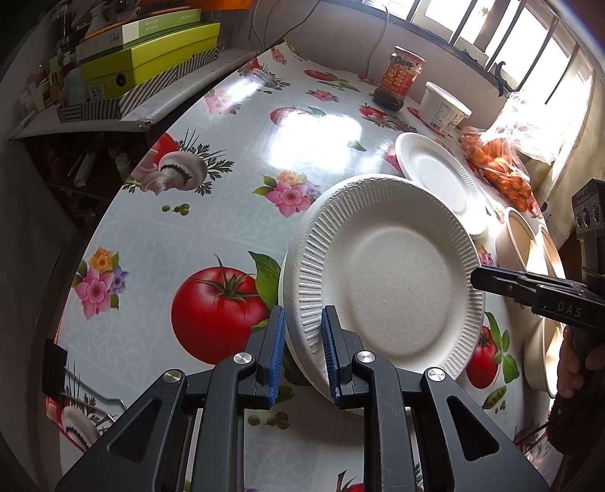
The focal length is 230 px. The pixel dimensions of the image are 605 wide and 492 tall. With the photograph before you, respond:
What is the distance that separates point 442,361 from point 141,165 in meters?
0.302

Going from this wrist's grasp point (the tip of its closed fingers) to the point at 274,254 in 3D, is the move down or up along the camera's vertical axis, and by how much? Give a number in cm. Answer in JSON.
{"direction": "up", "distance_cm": 3.5}

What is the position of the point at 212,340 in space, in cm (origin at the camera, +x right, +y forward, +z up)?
(-5.7, 13.4, -5.5)

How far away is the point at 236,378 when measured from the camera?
6.8 cm

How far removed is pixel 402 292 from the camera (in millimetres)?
152

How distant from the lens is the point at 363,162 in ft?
0.824

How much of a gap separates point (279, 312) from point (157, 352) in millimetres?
89

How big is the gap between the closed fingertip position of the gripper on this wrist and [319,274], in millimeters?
26

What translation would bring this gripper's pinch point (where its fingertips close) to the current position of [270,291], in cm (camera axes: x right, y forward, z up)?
(-2.1, 2.8, 0.9)

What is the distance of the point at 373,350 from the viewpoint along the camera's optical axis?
0.438 ft

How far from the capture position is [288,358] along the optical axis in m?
0.139

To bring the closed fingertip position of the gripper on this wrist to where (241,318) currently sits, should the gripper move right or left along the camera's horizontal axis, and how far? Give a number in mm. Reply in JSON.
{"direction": "left", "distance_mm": 39}

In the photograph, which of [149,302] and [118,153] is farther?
[118,153]

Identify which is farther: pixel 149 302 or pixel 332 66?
pixel 332 66

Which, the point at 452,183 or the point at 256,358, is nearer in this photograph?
the point at 256,358

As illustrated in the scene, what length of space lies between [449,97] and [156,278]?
1.896 feet

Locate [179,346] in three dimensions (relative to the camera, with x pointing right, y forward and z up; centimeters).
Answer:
(-7.8, 12.6, -6.0)

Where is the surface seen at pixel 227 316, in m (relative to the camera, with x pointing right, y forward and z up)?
(-0.048, 0.143, -0.041)

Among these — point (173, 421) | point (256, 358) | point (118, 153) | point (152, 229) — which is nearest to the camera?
point (173, 421)

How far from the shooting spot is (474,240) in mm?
240

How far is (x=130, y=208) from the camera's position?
0.158 meters

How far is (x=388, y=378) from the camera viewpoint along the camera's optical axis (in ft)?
0.215

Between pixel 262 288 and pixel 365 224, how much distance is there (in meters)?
0.085

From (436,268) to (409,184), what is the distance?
0.234 feet

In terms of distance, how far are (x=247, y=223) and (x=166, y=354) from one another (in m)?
0.115

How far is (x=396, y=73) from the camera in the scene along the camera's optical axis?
0.307m

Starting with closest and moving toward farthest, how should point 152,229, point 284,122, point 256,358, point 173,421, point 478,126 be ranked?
1. point 173,421
2. point 256,358
3. point 152,229
4. point 284,122
5. point 478,126
